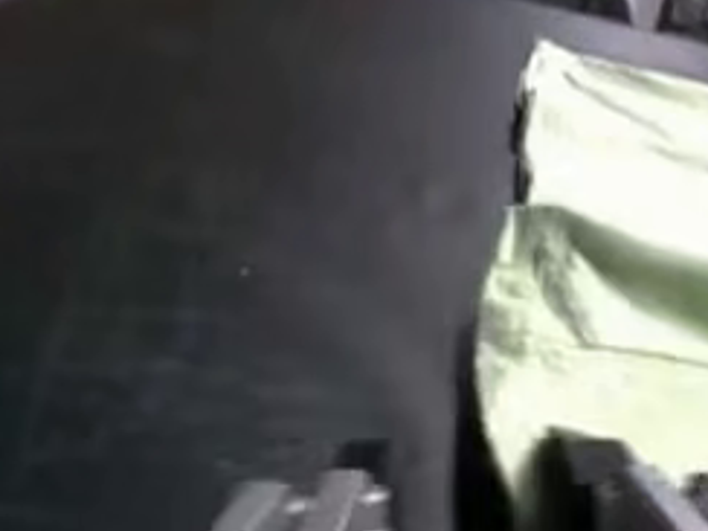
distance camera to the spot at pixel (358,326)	27.4 cm
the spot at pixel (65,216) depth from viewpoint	29.6 cm
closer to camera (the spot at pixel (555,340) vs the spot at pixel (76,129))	the spot at pixel (555,340)
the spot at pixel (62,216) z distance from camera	29.5 cm
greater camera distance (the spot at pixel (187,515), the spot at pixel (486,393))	the spot at pixel (486,393)
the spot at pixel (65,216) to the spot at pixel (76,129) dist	5.9 cm
